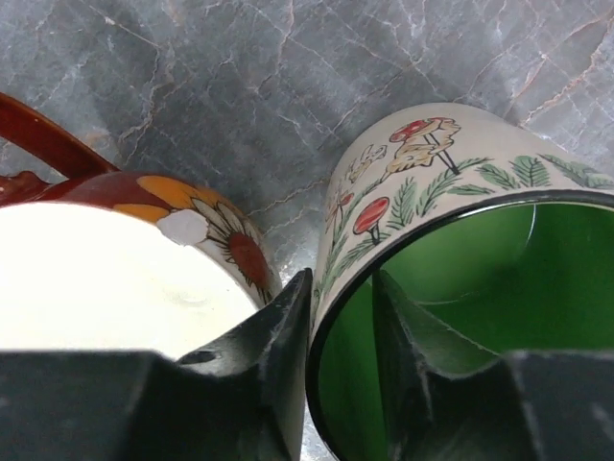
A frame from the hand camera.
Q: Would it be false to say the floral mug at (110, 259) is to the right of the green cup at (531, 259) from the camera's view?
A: yes
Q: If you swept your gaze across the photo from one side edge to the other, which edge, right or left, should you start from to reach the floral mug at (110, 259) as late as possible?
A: right
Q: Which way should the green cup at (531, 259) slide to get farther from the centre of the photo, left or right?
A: right
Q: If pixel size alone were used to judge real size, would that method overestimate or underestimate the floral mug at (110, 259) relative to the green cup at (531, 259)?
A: overestimate
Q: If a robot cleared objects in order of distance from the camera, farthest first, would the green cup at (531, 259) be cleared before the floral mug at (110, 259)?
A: yes
